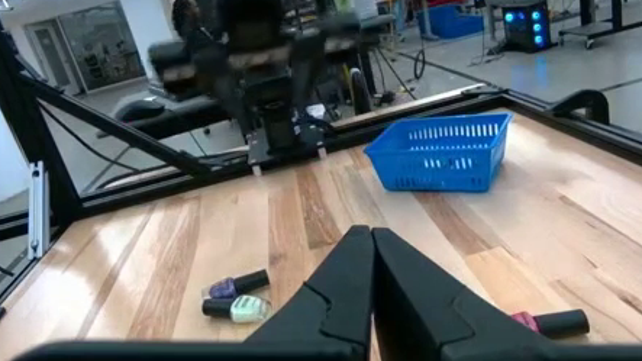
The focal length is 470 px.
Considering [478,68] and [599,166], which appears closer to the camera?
[599,166]

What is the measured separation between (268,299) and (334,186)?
0.234 m

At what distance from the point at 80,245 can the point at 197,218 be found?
167mm

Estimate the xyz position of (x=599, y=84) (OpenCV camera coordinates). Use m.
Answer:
(2.007, -0.690, 3.307)

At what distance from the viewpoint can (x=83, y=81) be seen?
4.581 meters

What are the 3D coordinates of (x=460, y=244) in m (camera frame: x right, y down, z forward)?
(0.129, 0.059, 0.433)

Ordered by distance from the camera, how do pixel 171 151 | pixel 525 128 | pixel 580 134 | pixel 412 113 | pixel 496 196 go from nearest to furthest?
pixel 496 196
pixel 580 134
pixel 525 128
pixel 171 151
pixel 412 113

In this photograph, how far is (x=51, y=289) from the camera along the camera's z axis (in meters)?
0.546

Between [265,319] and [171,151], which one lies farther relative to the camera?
[171,151]

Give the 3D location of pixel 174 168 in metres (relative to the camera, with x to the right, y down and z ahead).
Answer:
(-0.252, -0.020, 0.810)

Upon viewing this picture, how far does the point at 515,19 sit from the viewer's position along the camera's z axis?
15.501ft

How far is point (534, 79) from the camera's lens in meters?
3.787

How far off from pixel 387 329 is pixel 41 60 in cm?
522.9

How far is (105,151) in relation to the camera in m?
0.815

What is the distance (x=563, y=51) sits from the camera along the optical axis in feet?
14.386

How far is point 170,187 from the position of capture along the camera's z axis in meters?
0.752

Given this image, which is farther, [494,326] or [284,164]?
[284,164]

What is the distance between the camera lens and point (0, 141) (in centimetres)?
373.6

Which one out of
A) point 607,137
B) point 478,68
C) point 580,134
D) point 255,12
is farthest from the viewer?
point 478,68

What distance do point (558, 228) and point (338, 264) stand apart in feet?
1.298

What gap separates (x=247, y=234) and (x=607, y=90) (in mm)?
3400

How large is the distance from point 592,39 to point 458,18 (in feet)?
4.899

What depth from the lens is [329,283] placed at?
76 mm
